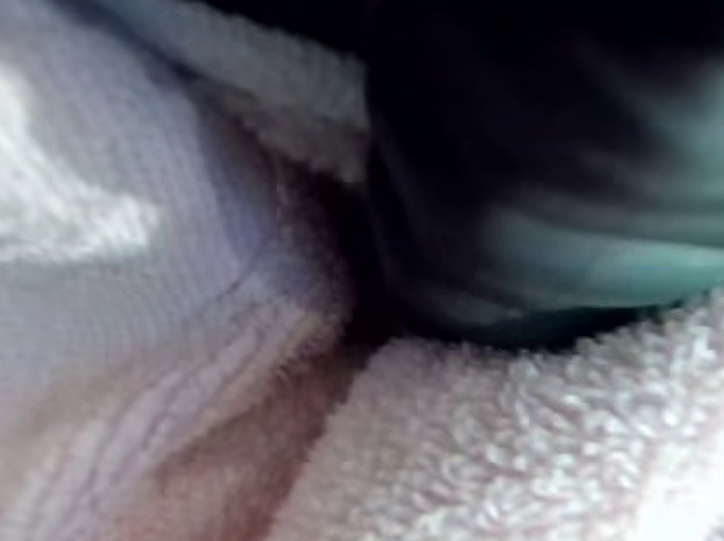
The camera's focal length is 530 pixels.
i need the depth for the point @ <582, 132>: approx. 0.059 m
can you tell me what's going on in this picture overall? it's a blurry close-up of several soft fabrics bunched together. there's a smooth lavender one on the left, pale fluffy cloth at the top and bottom right, and something teal on the right that fades into dark shadow.
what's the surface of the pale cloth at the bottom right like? it's fluffy and covered in little raised loops, like a towel.
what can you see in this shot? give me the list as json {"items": ["pale lavender fabric with a white patch", "fluffy whitish cloth", "teal material in shadow"]}
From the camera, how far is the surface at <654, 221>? approx. 0.065 m
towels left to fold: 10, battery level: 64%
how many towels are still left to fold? there are 10 towels left to fold.
